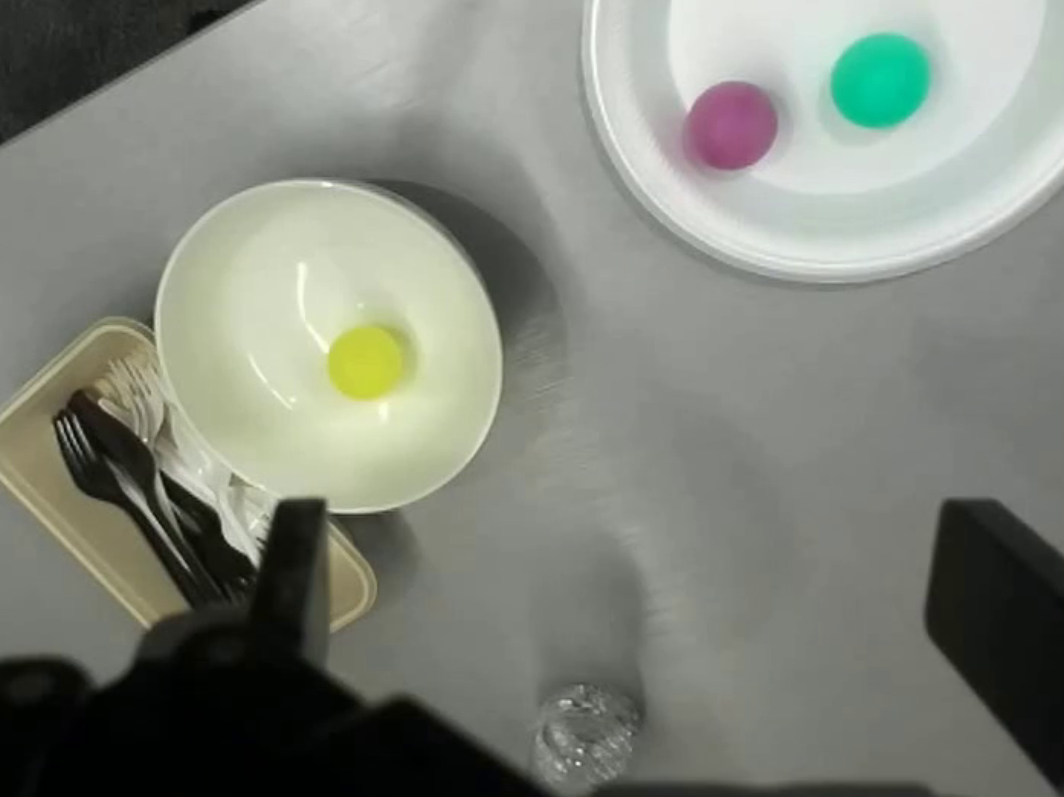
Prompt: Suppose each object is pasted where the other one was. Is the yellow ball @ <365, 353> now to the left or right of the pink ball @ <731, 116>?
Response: Right

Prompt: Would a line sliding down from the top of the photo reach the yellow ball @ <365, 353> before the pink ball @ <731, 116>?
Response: No

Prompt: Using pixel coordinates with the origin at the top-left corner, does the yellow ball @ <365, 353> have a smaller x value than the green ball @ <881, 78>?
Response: Yes

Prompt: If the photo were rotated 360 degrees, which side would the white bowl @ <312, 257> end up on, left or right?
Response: Left

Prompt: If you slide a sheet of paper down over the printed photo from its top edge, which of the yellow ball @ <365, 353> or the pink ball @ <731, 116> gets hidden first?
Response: The pink ball

